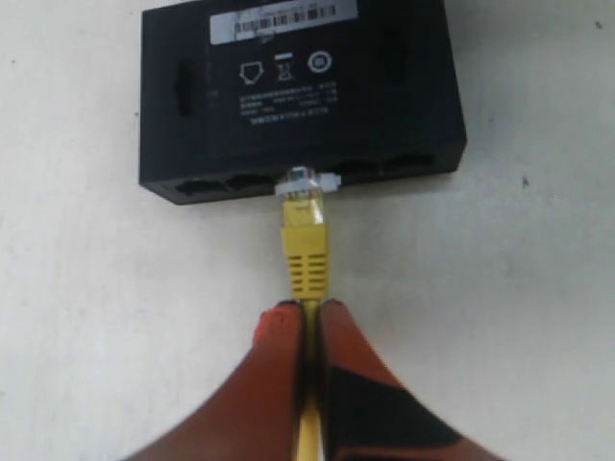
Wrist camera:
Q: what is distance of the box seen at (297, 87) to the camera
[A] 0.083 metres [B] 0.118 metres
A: B
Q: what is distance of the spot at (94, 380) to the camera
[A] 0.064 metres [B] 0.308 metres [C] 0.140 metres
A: C
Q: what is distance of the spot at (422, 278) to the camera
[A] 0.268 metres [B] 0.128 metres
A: B
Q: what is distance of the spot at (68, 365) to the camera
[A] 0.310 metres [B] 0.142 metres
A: B
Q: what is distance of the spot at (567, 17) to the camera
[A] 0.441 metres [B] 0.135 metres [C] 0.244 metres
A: B
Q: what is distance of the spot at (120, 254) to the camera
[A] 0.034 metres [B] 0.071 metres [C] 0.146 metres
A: C
